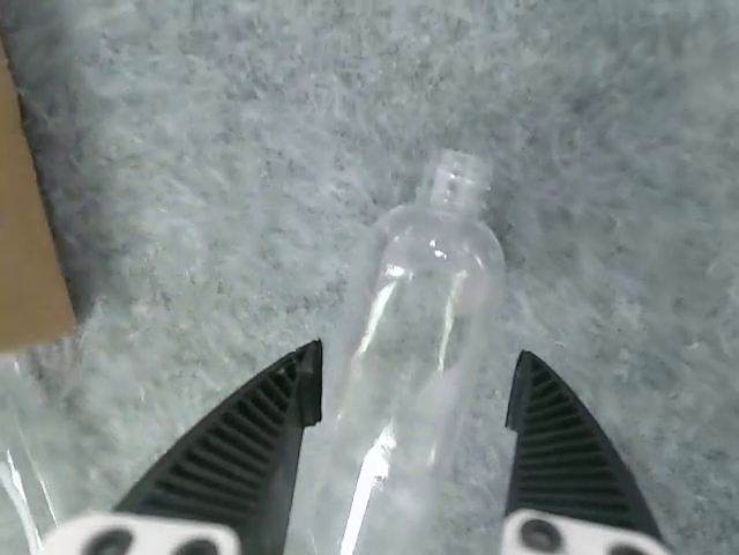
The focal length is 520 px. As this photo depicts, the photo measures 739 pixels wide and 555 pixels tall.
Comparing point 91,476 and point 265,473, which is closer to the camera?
point 265,473

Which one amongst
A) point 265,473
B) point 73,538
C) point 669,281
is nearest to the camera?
point 73,538

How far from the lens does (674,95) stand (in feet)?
0.531

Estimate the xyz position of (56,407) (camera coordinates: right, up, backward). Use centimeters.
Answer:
(-11.1, -4.4, -17.8)

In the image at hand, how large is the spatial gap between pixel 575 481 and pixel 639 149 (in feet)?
0.381

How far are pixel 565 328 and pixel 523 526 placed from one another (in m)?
0.100

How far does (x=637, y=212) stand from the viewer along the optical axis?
0.537 ft

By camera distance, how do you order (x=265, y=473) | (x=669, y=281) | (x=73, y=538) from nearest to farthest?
1. (x=73, y=538)
2. (x=265, y=473)
3. (x=669, y=281)

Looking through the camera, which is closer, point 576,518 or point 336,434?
point 576,518

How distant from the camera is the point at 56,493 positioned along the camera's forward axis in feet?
0.590

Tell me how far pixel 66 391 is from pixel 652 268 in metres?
0.197

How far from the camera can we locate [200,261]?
0.173 metres

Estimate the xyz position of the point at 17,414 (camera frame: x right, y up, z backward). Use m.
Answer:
(-0.125, -0.047, -0.179)

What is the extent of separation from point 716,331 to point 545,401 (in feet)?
0.296

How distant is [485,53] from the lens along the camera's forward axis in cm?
16.5

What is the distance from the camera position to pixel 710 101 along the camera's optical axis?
0.161 m

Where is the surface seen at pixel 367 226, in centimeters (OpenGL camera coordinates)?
(-0.4, 1.7, -16.9)

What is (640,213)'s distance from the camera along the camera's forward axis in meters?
0.164

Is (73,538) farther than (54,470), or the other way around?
(54,470)

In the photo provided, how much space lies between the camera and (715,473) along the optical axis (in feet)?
0.543

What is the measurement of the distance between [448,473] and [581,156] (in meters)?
0.110

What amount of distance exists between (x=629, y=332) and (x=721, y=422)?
0.040 meters

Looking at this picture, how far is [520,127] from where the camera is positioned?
16.5 centimetres
